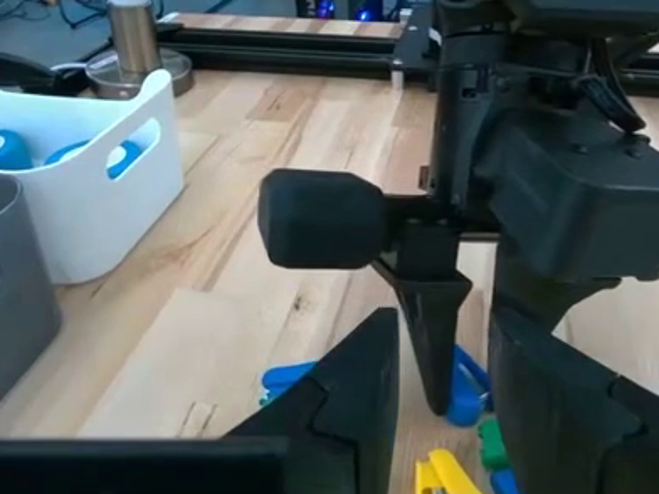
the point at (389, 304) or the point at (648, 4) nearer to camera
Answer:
the point at (648, 4)
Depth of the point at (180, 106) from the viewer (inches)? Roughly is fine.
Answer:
20 inches
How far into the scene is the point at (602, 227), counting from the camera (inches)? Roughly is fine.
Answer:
6 inches
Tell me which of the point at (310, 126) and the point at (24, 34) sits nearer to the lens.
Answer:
the point at (310, 126)
